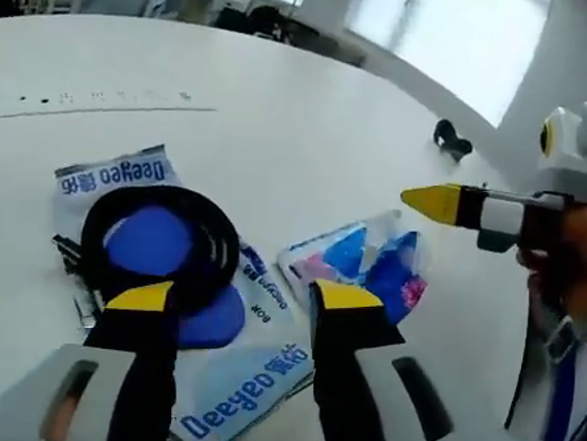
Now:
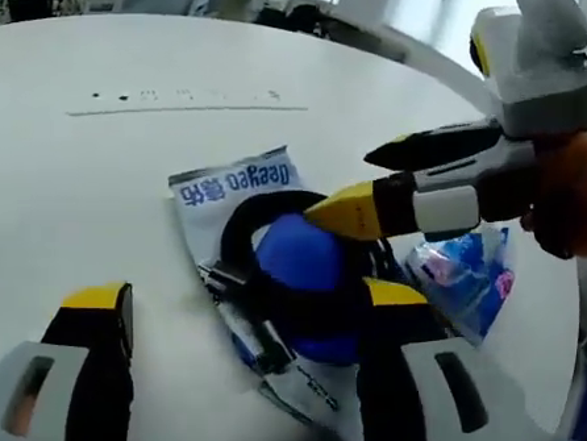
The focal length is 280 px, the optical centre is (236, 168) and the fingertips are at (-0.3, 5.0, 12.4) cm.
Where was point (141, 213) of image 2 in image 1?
[34, 201]
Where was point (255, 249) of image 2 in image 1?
[109, 234]
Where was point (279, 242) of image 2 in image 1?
[132, 230]
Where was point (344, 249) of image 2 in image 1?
[192, 241]
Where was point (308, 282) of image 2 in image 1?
[145, 266]
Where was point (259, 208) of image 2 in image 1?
[121, 200]
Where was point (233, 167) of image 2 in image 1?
[109, 163]
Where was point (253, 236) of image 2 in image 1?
[116, 223]
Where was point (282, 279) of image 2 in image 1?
[119, 261]
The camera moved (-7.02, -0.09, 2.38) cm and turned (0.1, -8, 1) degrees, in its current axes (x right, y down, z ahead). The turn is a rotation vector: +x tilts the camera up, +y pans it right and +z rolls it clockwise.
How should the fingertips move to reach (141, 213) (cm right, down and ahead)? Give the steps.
Match in image 1: (34, 201)
Lens distortion: too large to triangulate
Depth ≈ 17.1 cm
Right of the camera ≈ -6.1 cm
Down from the camera ≈ 2.9 cm
Offset = (right, down, depth) − fingertips = (-6.1, 2.9, 17.1) − (-0.3, 5.0, 12.4) = (-5.8, -2.1, 4.7) cm
Between the fingers? no
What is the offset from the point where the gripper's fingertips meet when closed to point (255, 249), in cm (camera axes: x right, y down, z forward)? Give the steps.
Match in image 1: (109, 234)
Lens distortion: too large to triangulate
Depth ≈ 15.8 cm
Right of the camera = (x − centre x) × depth / focal length = (255 − 236) × 15.8 / 280 = 1.1 cm
Down from the camera = (y − centre y) × depth / focal length = (249 − 168) × 15.8 / 280 = 4.6 cm
Offset = (right, down, depth) − fingertips = (1.1, 4.6, 15.8) − (-0.3, 5.0, 12.4) = (1.4, -0.4, 3.4) cm
Between the fingers? no
